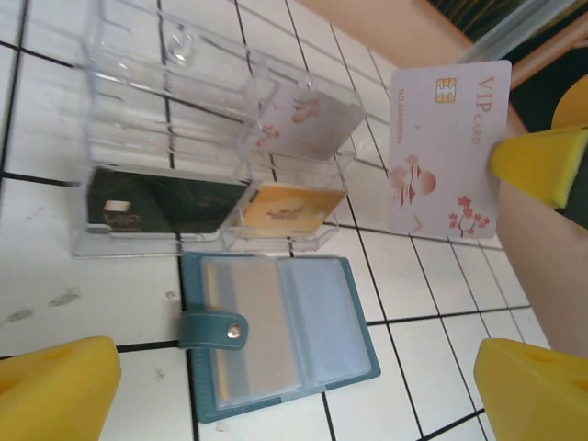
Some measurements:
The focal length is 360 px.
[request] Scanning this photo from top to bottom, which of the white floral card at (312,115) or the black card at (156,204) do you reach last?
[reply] the black card
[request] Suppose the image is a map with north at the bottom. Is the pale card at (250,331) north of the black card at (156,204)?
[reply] yes
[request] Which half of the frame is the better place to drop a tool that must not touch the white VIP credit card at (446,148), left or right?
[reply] left
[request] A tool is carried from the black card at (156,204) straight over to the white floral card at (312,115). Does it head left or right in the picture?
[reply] right
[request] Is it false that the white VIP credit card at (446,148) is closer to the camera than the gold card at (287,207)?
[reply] no
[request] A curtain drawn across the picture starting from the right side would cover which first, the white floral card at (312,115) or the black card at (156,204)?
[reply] the white floral card
